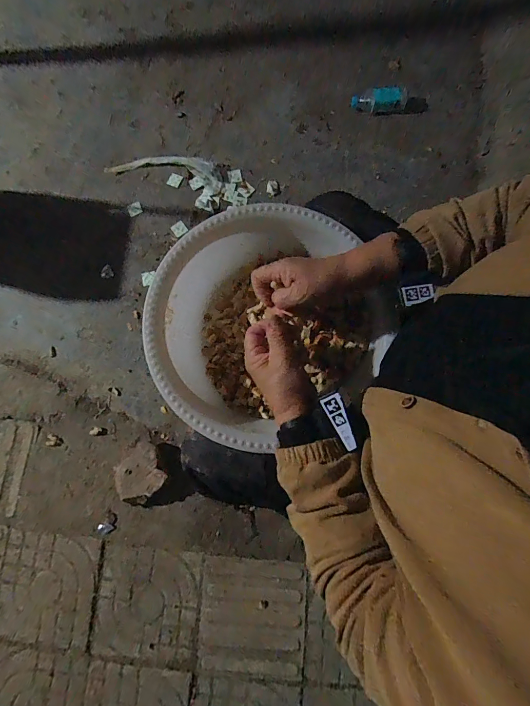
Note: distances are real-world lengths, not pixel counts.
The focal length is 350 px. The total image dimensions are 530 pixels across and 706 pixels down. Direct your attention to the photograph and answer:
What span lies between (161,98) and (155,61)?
20.2 centimetres

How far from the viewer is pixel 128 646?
87.6 cm

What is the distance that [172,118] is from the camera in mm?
1008

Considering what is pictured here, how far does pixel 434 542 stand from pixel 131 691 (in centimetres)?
96.6

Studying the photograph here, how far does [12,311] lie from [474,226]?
3.653 feet

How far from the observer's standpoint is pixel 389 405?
1.082 feet

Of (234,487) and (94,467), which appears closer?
(234,487)

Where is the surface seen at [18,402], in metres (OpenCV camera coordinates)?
(-0.642, 0.119, 0.949)

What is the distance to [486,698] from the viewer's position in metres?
0.187

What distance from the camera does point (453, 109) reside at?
98.1 cm

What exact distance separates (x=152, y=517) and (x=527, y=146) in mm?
1431

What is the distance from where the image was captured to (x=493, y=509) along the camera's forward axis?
0.221 m

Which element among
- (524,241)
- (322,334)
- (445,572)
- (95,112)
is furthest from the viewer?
(95,112)

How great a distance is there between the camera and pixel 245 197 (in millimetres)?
989

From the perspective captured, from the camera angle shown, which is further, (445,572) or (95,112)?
(95,112)

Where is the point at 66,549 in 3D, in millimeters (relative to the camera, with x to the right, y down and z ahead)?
(-464, 452, 890)

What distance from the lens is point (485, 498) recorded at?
227mm

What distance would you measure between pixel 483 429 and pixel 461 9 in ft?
4.182

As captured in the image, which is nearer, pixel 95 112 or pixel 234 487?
pixel 234 487

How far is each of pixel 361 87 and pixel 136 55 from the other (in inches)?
29.99

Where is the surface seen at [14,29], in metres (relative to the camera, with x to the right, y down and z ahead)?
(-0.796, -1.034, 1.023)

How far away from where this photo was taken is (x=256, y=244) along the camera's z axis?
521 millimetres

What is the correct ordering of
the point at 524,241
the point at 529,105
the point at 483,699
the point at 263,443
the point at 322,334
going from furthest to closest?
the point at 529,105 → the point at 322,334 → the point at 263,443 → the point at 524,241 → the point at 483,699
